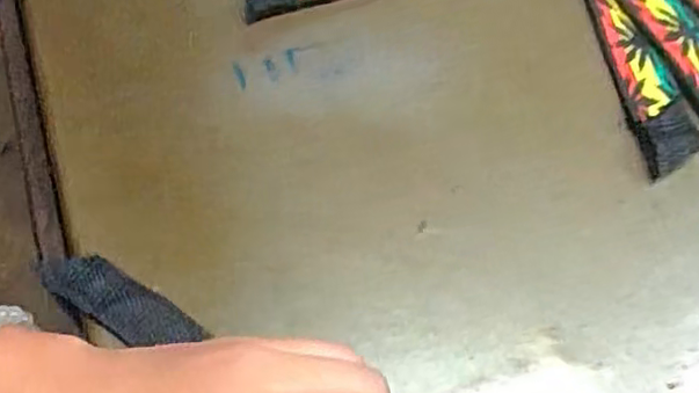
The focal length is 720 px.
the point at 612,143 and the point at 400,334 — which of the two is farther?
the point at 612,143

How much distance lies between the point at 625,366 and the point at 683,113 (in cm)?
13.0

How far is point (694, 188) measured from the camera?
35.7 cm

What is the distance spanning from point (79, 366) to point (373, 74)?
0.665ft

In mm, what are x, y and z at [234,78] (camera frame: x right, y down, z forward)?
(-62, -63, 369)

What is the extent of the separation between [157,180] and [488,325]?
0.17 metres

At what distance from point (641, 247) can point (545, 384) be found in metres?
0.08

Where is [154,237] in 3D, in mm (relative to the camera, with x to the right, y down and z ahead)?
(-93, 19, 330)

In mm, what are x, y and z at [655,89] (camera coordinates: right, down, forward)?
(148, -54, 380)

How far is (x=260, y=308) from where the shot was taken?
1.033 feet

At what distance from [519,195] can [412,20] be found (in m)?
0.11

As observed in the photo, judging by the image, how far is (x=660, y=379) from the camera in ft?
1.03

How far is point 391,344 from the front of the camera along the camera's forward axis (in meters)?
0.31

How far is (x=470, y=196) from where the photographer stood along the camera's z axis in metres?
0.34

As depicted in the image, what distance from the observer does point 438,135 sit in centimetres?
35.3

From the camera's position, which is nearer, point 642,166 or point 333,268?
point 333,268

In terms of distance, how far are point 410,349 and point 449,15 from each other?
18.3 centimetres

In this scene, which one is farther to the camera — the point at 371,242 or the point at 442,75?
the point at 442,75

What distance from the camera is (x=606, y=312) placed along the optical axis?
1.073 feet

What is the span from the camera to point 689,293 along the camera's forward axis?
333 millimetres

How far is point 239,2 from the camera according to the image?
0.39 metres
